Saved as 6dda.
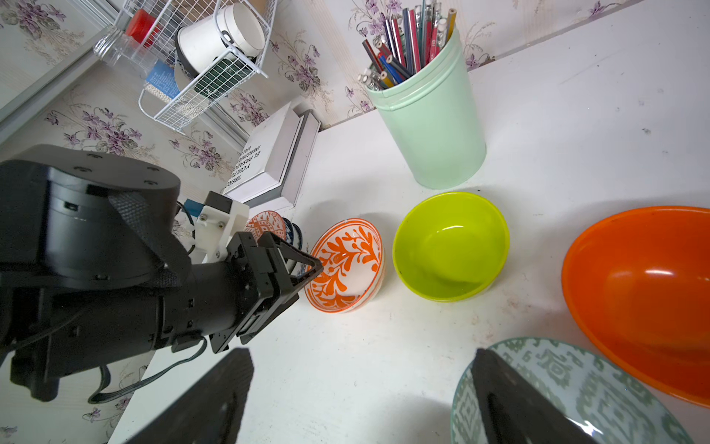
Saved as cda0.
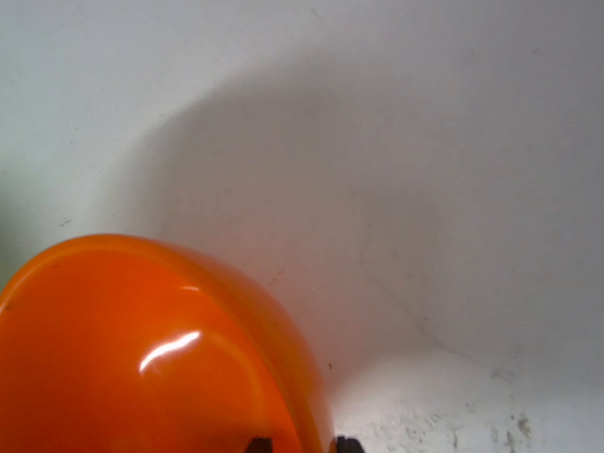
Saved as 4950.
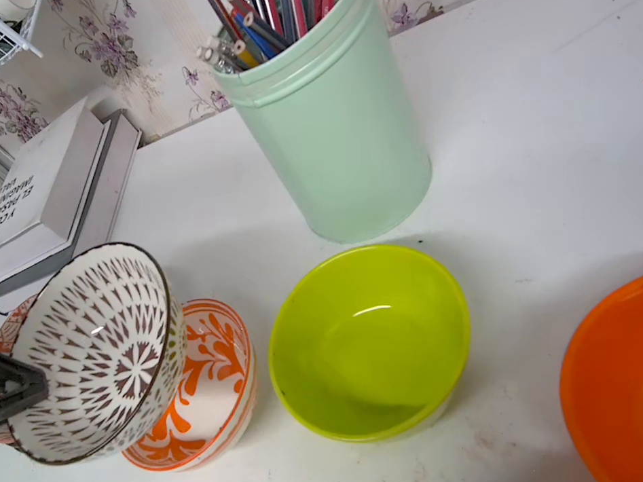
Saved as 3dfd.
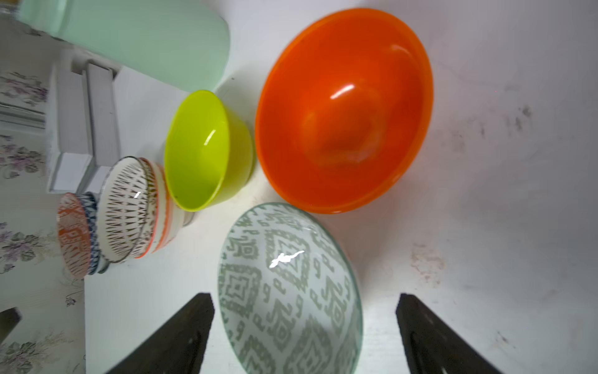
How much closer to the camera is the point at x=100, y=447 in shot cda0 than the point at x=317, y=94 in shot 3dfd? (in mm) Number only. 49
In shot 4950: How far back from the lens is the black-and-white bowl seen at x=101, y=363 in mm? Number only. 258
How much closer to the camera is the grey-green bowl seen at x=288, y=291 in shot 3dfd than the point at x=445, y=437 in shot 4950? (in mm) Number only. 75
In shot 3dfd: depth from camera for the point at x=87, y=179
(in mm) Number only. 436
